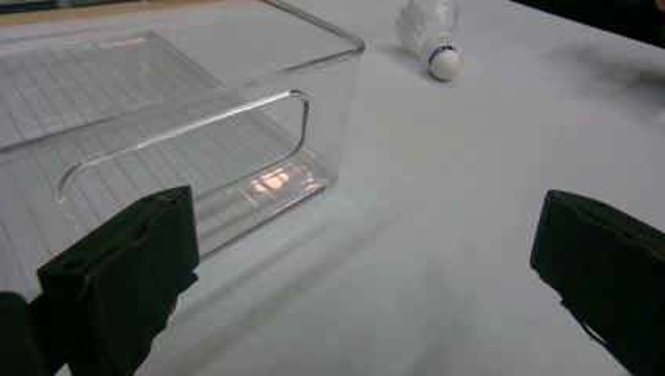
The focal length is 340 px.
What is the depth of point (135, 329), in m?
0.064
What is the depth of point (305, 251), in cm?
15.5
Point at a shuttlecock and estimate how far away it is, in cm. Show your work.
Location: (430, 36)
Edges: (399, 40), (452, 40)
Span in the image = 452 - 399 = 53 px
Real span ≈ 5.1 cm
Depth = focal length · real span / span in the image = 340 · 5.1 / 53 = 32.7 cm
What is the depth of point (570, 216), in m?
0.076
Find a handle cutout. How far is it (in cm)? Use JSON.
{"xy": [181, 144], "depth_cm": 19.6}
